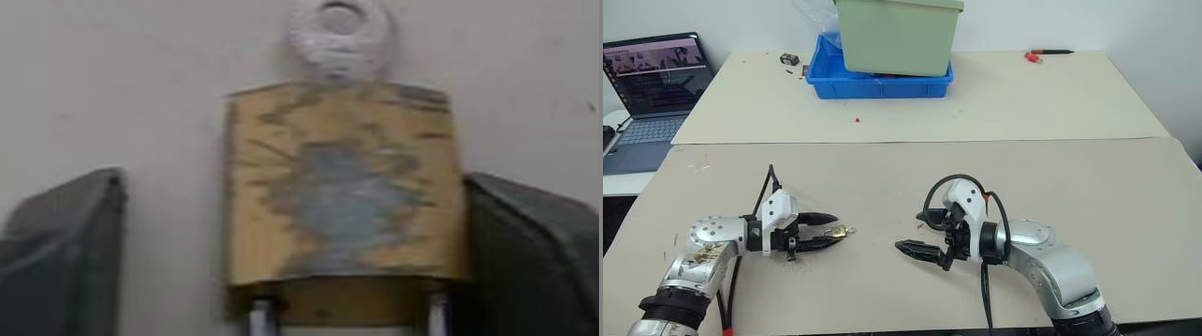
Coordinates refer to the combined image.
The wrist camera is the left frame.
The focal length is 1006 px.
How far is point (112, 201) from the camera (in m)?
0.100
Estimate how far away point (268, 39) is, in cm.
11.8
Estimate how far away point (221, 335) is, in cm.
9.6
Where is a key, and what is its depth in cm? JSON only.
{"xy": [339, 31], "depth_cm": 11.4}
